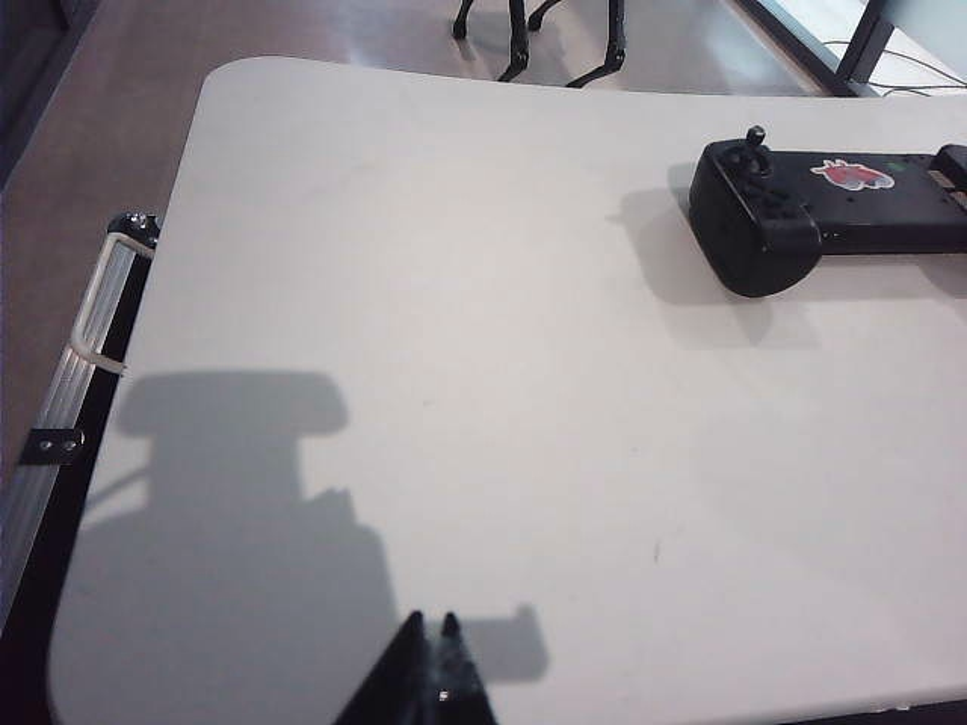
The TCP must translate sideways to align with the red sticker, by 22cm right.
In camera coordinates, the red sticker has a depth of 42cm.
